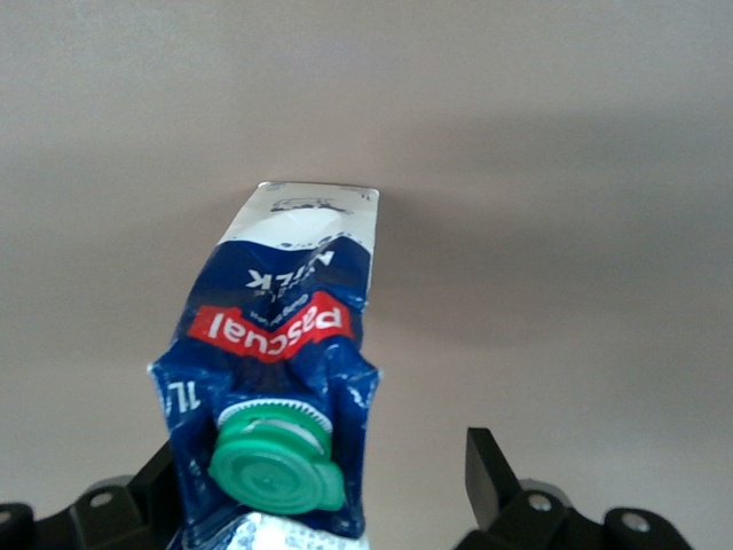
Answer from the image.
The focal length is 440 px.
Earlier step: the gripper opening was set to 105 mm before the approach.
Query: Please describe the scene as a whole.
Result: A carton with blue and white packaging and a red brand label appears upside down in the view, with its green screw cap towards the bottom of the image. Two black gripper jaws enter from the lower left and lower right. The background is a plain greyish-beige surface with soft shadows to the right of the carton.
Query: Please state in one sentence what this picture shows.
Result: The picture shows a blue and white Pascual milk carton with a green cap, seen upside down near the dark jaws of a gripper against a plain, pale surface.
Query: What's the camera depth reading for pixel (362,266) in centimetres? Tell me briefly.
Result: 16.2 cm.
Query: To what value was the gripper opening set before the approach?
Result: The gripper opening was set to 105 mm.
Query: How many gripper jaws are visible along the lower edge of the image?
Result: Two gripper jaws
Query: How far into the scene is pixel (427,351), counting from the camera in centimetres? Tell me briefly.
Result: Depth: 32.7 cm.
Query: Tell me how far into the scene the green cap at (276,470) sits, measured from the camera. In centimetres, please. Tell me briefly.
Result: Around 10.9 cm.
